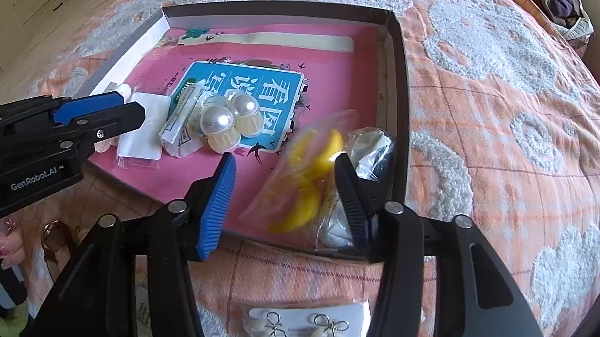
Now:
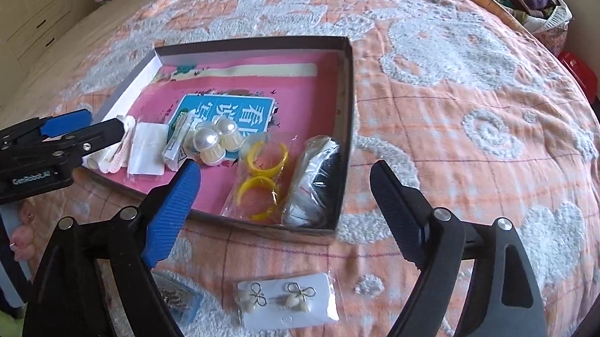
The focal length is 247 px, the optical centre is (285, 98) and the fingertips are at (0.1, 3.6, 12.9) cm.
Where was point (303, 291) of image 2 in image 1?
[334, 324]
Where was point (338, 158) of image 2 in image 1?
[391, 160]
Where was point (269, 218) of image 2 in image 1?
[298, 232]
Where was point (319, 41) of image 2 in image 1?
[357, 12]
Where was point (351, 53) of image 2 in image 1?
[398, 27]
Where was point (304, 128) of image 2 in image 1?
[340, 112]
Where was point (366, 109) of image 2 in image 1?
[412, 97]
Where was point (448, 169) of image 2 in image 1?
[500, 179]
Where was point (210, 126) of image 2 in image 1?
[223, 103]
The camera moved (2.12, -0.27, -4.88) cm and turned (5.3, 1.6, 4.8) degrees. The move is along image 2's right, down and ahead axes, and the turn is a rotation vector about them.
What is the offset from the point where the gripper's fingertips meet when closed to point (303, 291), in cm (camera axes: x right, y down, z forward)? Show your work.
In image 1: (334, 324)
Lens distortion: too large to triangulate
Estimated depth ≈ 12.3 cm
Right of the camera ≈ 1.2 cm
Down from the camera ≈ 12.5 cm
Offset = (right, down, depth) − fingertips = (1.2, 12.5, 12.3) − (0.1, 3.6, 12.9) = (1.1, 8.9, -0.6) cm
Is that point where the fingertips would close? no
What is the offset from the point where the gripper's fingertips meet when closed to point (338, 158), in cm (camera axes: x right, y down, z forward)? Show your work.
In image 1: (391, 160)
Lens distortion: too large to triangulate
Estimated depth ≈ 17.2 cm
Right of the camera ≈ 3.9 cm
Down from the camera ≈ 4.4 cm
Offset = (right, down, depth) − fingertips = (3.9, 4.4, 17.2) − (0.1, 3.6, 12.9) = (3.8, 0.8, 4.3) cm
Is that point where the fingertips would close? no
